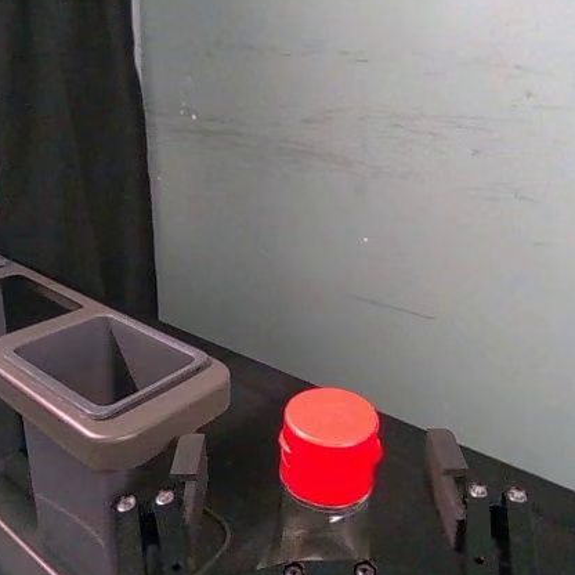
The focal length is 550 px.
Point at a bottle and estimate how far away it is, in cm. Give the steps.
Pixel: (329, 444)
Edge pixels: (280, 475), (371, 487)
Size in pixels = √((371 − 280)² + (487 − 475)²) = 92 px
True size ≈ 2.8 cm
Distance from the camera = focal length × true size / size in pixels = 550 × 2.8 / 92 = 16.7 cm
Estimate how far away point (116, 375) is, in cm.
24.1
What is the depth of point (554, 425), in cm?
67.9
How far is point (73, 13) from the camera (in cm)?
84.2
